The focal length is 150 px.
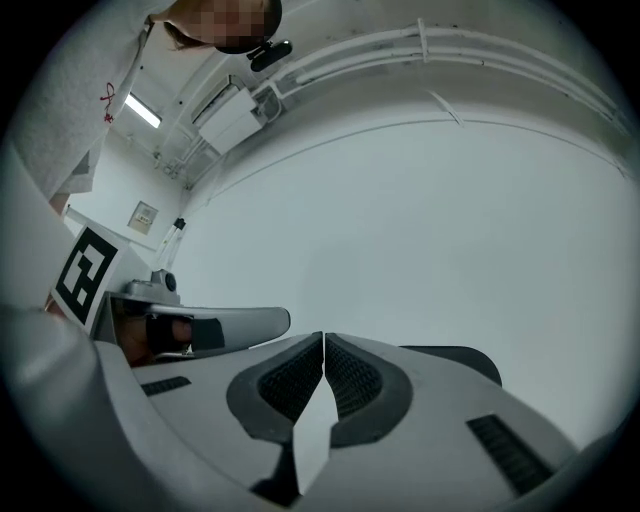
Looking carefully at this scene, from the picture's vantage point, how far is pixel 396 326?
1.251 feet

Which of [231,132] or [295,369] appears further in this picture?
[231,132]

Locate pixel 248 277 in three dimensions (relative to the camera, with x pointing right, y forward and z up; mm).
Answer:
(-366, 706, -97)

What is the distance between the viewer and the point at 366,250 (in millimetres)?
505

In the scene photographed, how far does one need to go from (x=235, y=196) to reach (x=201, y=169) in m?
2.168

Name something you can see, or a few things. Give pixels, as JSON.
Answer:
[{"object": "chair", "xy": [467, 358]}]

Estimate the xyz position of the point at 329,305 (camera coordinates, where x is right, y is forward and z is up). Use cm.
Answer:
(2.5, 48.9, -15.8)

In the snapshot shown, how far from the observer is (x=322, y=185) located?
0.715m

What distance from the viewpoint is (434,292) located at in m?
0.371

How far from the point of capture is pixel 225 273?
0.809 m

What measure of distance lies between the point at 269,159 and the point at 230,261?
91.6 cm

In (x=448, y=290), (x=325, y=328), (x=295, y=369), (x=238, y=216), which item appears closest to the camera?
(x=295, y=369)

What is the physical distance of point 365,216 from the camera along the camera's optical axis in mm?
554

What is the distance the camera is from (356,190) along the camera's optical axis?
0.615m

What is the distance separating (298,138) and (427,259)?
4.257ft

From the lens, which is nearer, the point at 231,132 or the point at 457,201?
the point at 457,201

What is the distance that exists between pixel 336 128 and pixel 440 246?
3.467 feet

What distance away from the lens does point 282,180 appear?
89.0cm
